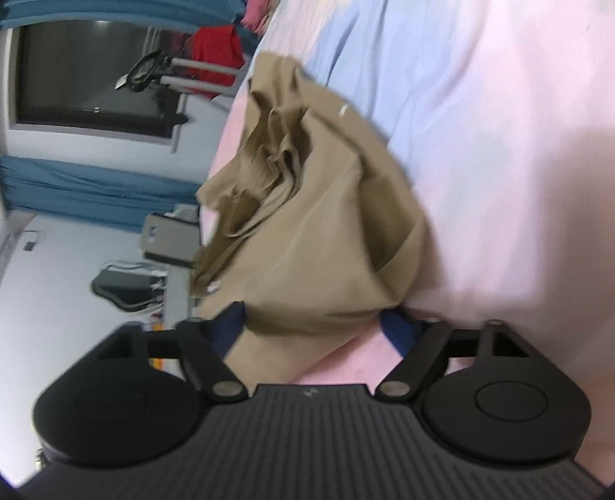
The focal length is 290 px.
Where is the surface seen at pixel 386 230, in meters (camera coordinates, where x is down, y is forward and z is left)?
(-0.004, 0.143, -0.038)

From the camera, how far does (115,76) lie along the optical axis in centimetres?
130.3

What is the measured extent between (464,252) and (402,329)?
0.044m

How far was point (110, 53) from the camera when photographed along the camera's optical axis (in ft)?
3.849

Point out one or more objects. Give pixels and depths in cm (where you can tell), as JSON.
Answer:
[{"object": "dark window", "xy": [92, 73]}, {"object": "red cloth", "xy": [215, 50], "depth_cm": 104.6}]

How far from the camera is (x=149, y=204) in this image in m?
1.798

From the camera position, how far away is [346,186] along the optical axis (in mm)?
143

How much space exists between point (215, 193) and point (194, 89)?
0.932 m

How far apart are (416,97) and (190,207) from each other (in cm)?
191.1

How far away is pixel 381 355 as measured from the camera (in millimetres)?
131

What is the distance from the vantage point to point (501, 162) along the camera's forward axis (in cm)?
9.7

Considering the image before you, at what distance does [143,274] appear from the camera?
169.6 cm

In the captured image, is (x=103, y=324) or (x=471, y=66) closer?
(x=471, y=66)

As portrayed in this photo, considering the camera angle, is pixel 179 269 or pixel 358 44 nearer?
pixel 358 44

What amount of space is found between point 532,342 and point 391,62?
186 mm

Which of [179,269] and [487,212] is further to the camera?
[179,269]

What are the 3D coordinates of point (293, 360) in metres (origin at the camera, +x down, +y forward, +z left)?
(0.063, 0.139, 0.009)

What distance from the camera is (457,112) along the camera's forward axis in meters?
0.119
